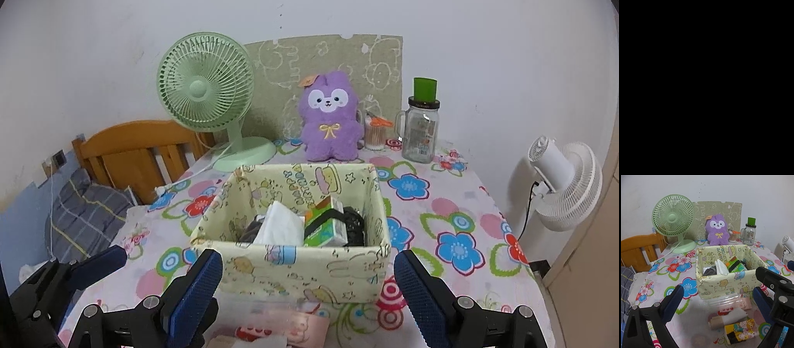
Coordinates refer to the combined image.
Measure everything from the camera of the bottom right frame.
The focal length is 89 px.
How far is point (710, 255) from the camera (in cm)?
32.6
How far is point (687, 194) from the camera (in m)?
0.440
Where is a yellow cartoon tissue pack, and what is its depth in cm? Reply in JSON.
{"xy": [741, 331], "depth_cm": 14.7}
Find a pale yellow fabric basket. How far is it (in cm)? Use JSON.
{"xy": [727, 286], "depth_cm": 21.3}
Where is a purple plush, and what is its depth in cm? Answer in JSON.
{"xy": [718, 231], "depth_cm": 50.6}
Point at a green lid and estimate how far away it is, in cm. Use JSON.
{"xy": [751, 221], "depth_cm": 48.5}
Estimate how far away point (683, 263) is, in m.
0.400
